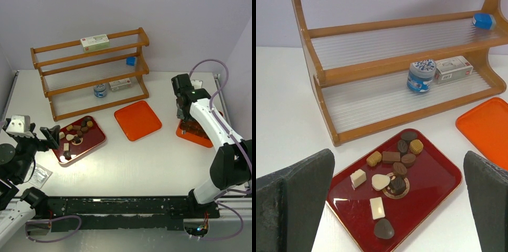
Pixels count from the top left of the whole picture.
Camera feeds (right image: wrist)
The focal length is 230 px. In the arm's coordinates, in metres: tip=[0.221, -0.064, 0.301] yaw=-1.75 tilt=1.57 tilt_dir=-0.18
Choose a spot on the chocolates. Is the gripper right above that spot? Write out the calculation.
Chocolates: pixel (401, 169)
Where the gripper would land: (374, 246)
Error right in the picture ≈ 0.039 m
Error up in the picture ≈ 0.136 m
Picture right, in the arm's axes = (cos(yaw), sin(yaw)) = (cos(-1.75), sin(-1.75)) = (-0.178, -0.984)
Picture up, in the arm's axes = (-sin(yaw), cos(yaw)) = (0.984, -0.178)
Move = error right × picture right + error up × picture up = 0.039 × (-0.178, -0.984) + 0.136 × (0.984, -0.178) = (0.127, -0.063) m
New position = tip + move = (0.221, -0.064) + (0.127, -0.063) = (0.348, -0.127) m
Length of the move = √(0.127² + (-0.063)²) = 0.142 m
Lined up (within 0.02 m)? 0.142 ≥ 0.02, so no
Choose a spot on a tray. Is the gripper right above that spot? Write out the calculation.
Tray: pixel (437, 180)
Where the gripper would land: (374, 246)
Error right in the picture ≈ 0.116 m
Error up in the picture ≈ 0.125 m
Picture right, in the arm's axes = (cos(yaw), sin(yaw)) = (cos(-1.75), sin(-1.75)) = (-0.178, -0.984)
Picture up, in the arm's axes = (-sin(yaw), cos(yaw)) = (0.984, -0.178)
Move = error right × picture right + error up × picture up = 0.116 × (-0.178, -0.984) + 0.125 × (0.984, -0.178) = (0.102, -0.136) m
New position = tip + move = (0.221, -0.064) + (0.102, -0.136) = (0.323, -0.200) m
Length of the move = √(0.102² + (-0.136)²) = 0.170 m
Lined up (within 0.02 m)? 0.170 ≥ 0.02, so no
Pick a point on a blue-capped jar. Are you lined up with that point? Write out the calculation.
Blue-capped jar: pixel (421, 76)
Where the gripper would land: (374, 246)
Error right in the picture ≈ 0.074 m
Error up in the picture ≈ 0.359 m
Picture right, in the arm's axes = (cos(yaw), sin(yaw)) = (cos(-1.75), sin(-1.75)) = (-0.178, -0.984)
Picture up, in the arm's axes = (-sin(yaw), cos(yaw)) = (0.984, -0.178)
Move = error right × picture right + error up × picture up = 0.074 × (-0.178, -0.984) + 0.359 × (0.984, -0.178) = (0.340, -0.137) m
New position = tip + move = (0.221, -0.064) + (0.340, -0.137) = (0.561, -0.201) m
Length of the move = √(0.340² + (-0.137)²) = 0.367 m
Lined up (within 0.02 m)? 0.367 ≥ 0.02, so no
